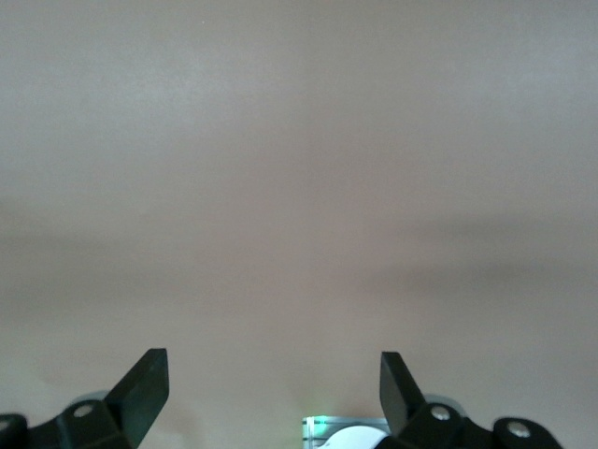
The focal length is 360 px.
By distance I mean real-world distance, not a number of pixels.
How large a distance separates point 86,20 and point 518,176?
0.686 metres

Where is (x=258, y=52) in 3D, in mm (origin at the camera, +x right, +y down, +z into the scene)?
(-63, -253, 526)

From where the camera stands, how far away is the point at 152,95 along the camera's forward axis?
55.1 centimetres

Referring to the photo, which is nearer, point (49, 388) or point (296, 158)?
point (296, 158)

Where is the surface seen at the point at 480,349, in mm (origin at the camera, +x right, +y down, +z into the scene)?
(305, 210, 611)

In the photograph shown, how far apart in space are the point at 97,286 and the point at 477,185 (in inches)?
25.94

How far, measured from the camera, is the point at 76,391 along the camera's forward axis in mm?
690

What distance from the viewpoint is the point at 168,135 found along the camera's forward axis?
0.564 m

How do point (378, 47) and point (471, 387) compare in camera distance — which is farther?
point (471, 387)

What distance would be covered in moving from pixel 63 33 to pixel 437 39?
1.808ft

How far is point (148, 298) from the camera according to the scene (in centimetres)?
63.5

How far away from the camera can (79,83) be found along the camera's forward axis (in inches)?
21.80

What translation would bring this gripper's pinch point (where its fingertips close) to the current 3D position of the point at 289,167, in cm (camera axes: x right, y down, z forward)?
(-0.8, -15.0, 40.1)

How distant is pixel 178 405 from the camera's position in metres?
0.683

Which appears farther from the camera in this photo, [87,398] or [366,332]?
[87,398]

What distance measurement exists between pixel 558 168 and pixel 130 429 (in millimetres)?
627

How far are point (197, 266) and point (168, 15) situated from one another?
0.386 m

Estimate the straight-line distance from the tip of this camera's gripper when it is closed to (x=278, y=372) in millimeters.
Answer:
530

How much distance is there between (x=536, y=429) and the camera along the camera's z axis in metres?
0.094

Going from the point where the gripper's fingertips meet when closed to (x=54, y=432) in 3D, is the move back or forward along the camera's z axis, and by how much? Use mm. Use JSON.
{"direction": "back", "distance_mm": 65}

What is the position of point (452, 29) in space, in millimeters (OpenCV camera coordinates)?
(212, -275, 502)

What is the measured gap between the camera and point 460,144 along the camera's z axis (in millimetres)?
538

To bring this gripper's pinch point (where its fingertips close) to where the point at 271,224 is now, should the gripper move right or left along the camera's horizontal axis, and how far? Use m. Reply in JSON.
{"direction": "left", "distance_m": 0.038}

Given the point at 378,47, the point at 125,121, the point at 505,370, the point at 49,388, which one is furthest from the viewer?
the point at 49,388

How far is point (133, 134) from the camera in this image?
0.568m

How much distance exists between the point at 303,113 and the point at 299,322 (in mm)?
345

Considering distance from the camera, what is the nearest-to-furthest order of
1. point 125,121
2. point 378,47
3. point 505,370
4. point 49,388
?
point 378,47, point 125,121, point 505,370, point 49,388
